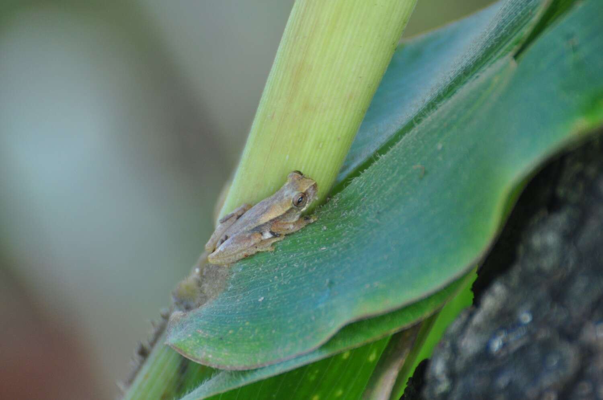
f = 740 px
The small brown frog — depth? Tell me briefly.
The depth of the small brown frog is 13.2 cm.
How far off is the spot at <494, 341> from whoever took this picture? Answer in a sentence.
Seen from the camera, the spot at <494, 341> lies at a depth of 9.6 cm.
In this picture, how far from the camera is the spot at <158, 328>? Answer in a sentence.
The picture puts the spot at <158, 328> at a depth of 13.7 cm.
